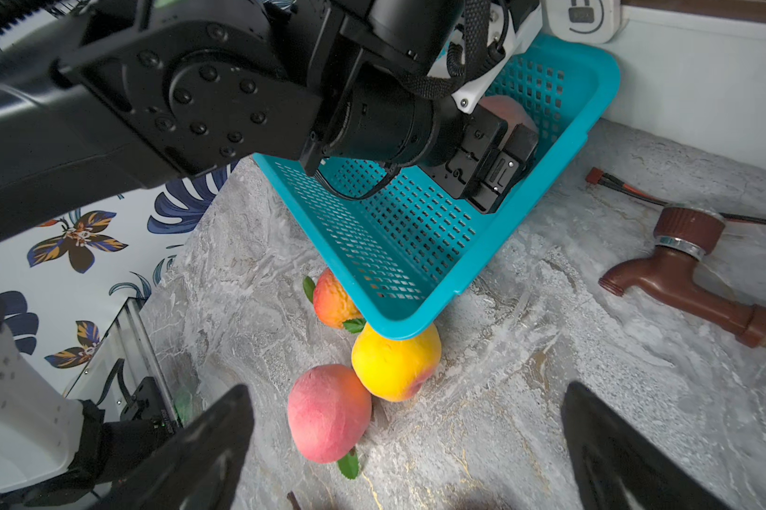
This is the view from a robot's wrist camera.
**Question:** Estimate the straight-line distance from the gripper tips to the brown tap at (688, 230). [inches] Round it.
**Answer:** 10in

